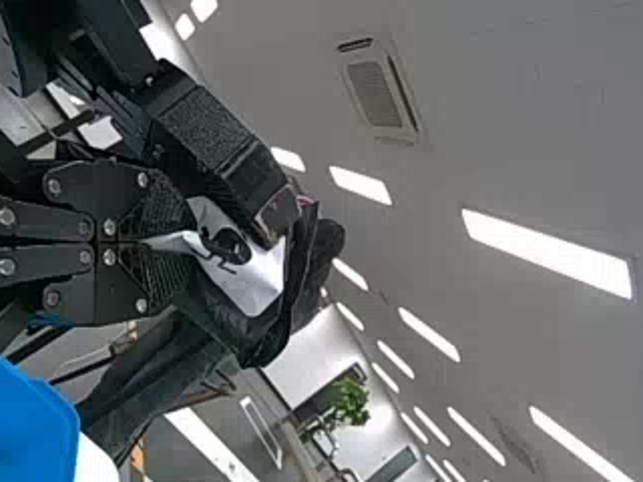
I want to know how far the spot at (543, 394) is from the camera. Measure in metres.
3.889 m
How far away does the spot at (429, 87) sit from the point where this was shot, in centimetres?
285.8 cm
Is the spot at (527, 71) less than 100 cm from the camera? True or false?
false
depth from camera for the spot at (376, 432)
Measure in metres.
8.580 m
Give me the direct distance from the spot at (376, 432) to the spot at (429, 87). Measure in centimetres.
748.7 cm
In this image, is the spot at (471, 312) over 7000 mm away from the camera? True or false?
false
